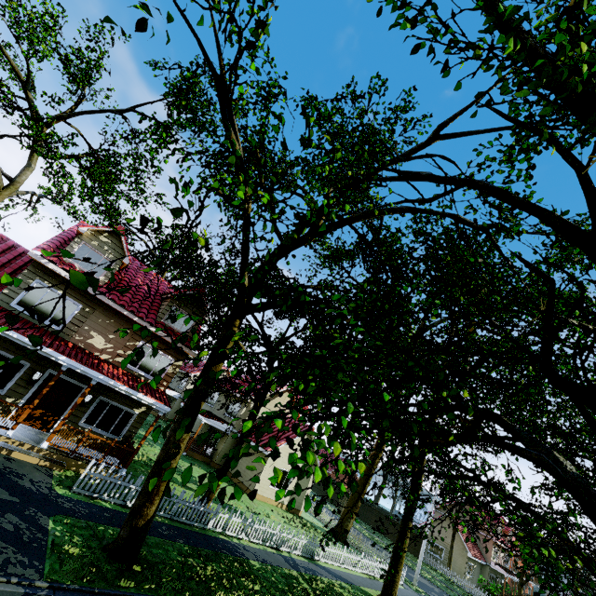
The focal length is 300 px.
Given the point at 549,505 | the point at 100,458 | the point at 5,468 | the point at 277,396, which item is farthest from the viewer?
the point at 277,396

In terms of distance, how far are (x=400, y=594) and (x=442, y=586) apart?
1606 centimetres

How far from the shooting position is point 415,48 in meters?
4.49

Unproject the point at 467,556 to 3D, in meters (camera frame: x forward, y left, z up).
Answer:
(37.41, -21.33, -32.44)

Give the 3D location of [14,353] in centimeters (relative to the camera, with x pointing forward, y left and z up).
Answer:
(1220, 1161, -227)

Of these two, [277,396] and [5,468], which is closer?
[5,468]

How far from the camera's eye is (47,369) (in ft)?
42.1

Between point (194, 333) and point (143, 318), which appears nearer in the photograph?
point (194, 333)

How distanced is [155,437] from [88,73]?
1462 inches

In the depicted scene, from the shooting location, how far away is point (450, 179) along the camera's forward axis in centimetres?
763

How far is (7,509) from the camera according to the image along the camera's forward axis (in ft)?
25.8

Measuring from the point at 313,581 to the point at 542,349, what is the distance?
16119 millimetres

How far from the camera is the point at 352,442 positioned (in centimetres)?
362

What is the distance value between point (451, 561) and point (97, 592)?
1767 inches

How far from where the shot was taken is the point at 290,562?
48.1 ft

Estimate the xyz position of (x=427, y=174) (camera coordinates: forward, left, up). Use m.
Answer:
(8.12, -3.54, 3.36)

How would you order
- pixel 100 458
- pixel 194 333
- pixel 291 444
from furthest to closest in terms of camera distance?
pixel 100 458 → pixel 194 333 → pixel 291 444

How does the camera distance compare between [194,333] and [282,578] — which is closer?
[194,333]

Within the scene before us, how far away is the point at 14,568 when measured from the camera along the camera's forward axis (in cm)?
644

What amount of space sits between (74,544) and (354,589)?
14.6 meters

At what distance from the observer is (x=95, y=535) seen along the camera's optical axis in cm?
873

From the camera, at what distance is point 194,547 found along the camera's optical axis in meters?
11.1

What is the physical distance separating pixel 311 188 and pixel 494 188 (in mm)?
5185
